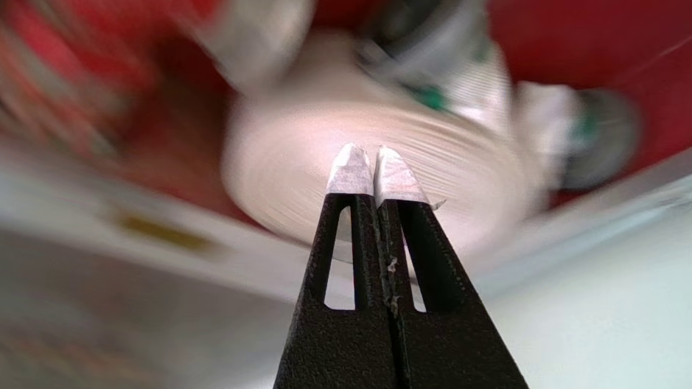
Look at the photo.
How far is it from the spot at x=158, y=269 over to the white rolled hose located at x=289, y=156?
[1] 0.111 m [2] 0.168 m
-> 2
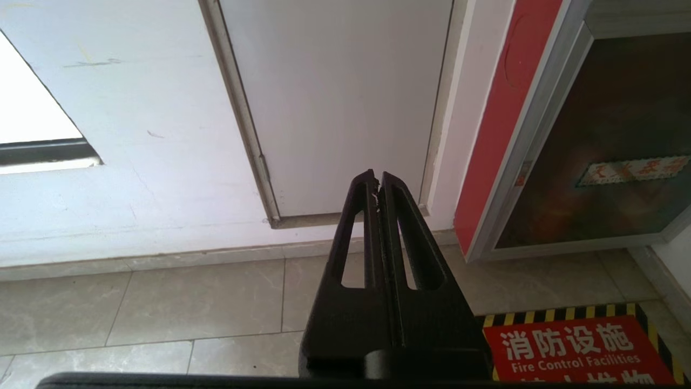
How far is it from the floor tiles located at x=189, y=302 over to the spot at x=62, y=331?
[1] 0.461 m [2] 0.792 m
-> 1
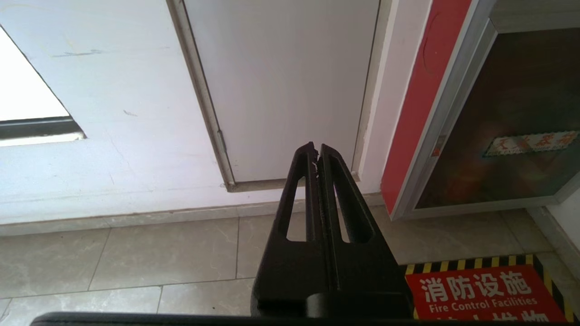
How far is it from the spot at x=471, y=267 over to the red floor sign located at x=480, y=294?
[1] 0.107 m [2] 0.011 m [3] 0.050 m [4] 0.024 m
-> 1
